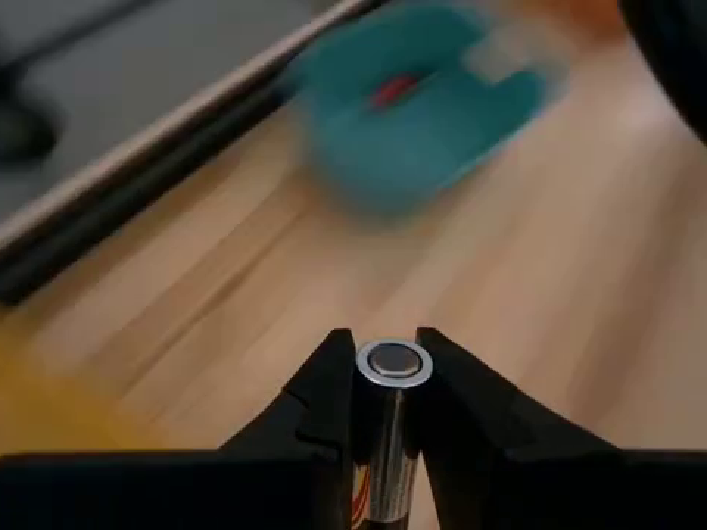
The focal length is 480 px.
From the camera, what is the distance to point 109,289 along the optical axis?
23.1 cm

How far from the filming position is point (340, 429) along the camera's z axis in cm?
6.2

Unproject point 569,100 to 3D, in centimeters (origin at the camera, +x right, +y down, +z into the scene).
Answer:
(17.4, -13.3, 39.0)

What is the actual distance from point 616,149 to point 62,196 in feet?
1.254

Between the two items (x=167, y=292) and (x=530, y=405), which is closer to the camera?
(x=530, y=405)

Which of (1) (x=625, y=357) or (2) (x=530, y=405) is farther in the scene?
(1) (x=625, y=357)

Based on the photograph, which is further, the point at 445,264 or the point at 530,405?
the point at 445,264

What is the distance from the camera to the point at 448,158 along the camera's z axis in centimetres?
32.5

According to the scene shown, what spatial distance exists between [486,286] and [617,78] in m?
0.266

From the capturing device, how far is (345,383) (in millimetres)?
77

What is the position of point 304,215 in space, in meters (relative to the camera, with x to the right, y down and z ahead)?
(-0.029, -0.029, 0.278)

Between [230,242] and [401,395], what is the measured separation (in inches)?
7.70

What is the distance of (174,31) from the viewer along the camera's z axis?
120.9cm

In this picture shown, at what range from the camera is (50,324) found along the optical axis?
0.217 m

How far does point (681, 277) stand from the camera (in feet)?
1.090

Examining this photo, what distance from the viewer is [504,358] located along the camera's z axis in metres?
0.269

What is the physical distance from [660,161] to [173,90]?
104.8 cm

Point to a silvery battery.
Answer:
(392, 362)
